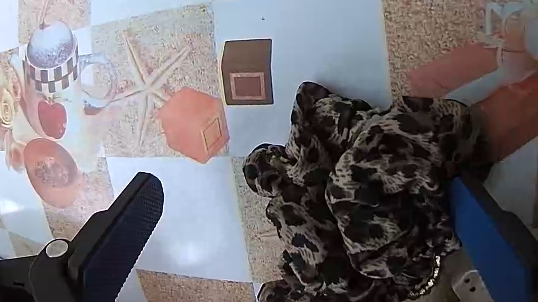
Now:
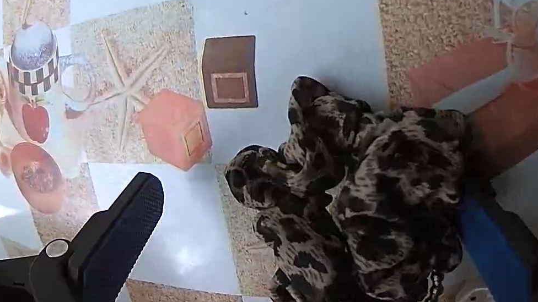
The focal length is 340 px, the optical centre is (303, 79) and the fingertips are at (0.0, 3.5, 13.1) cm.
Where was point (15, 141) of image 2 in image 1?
[29, 137]
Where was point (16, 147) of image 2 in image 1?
[30, 143]
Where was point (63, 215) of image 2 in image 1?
[77, 209]
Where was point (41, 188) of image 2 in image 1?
[55, 183]
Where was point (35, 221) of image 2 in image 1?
[46, 215]
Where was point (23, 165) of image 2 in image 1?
[37, 161]
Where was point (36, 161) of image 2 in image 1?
[51, 156]
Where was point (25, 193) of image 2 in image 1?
[37, 188]
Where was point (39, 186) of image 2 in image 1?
[53, 181]
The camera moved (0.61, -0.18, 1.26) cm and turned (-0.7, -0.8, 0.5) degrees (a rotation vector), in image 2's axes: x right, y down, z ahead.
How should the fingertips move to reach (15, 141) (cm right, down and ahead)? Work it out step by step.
In image 1: (29, 137)
Lens distortion: too large to triangulate
Estimated depth ≈ 13.8 cm
Right of the camera ≈ -16.4 cm
Down from the camera ≈ 3.5 cm
From the fingertips = (right, down, depth) - fingertips = (-16.4, 3.5, 13.8) - (0.0, 3.5, 13.1) = (-16.4, 0.0, 0.7) cm
If I closed now, would that point be between the fingertips? no
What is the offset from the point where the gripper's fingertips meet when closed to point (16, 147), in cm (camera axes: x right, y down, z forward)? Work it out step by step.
In image 1: (30, 143)
Lens distortion: too large to triangulate
Estimated depth ≈ 13.8 cm
Right of the camera ≈ -16.3 cm
Down from the camera ≈ 3.8 cm
From the fingertips = (right, down, depth) - fingertips = (-16.3, 3.8, 13.8) - (0.0, 3.5, 13.1) = (-16.3, 0.3, 0.7) cm
If I closed now, would that point be between the fingertips? no
